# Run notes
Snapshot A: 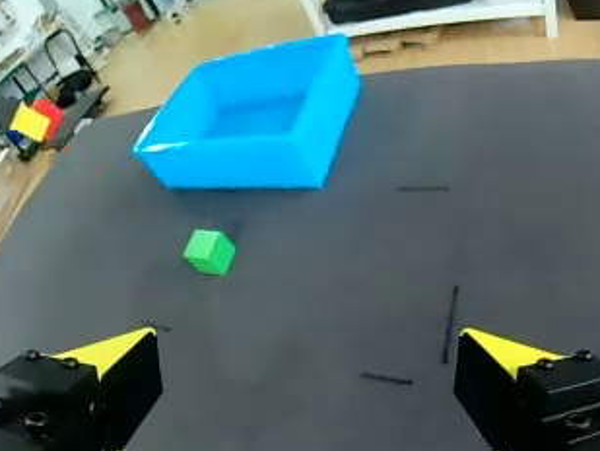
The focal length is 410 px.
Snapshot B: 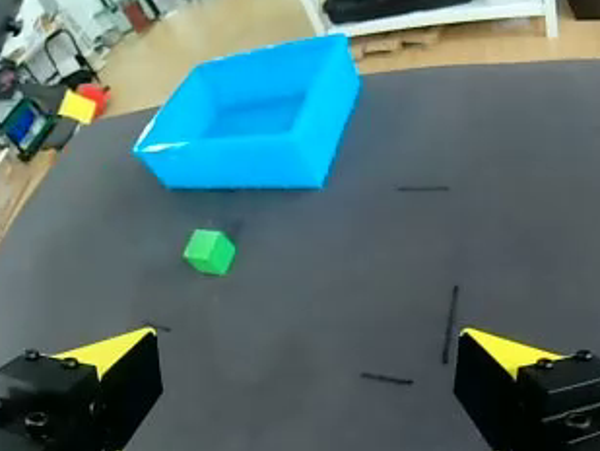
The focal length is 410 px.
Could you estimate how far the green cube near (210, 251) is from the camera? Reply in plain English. Approximately 36.1 centimetres.
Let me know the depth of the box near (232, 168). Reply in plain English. Roughly 40.8 centimetres from the viewpoint.
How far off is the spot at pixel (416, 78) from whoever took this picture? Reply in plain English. The depth is 43.4 centimetres.
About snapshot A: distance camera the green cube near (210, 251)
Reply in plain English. The green cube near (210, 251) sits about 36.1 centimetres away.
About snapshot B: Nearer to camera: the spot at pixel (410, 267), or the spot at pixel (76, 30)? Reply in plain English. The spot at pixel (410, 267) is closest.
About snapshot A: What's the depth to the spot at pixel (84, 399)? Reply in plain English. Maybe 7.2 centimetres.
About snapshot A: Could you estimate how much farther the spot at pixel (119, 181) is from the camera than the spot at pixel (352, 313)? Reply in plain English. The gap is 27.4 centimetres.
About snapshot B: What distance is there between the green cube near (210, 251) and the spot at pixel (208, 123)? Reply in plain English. Close to 24.5 centimetres.
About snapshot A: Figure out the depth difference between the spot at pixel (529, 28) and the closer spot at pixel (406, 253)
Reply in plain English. Just about 117.7 centimetres.
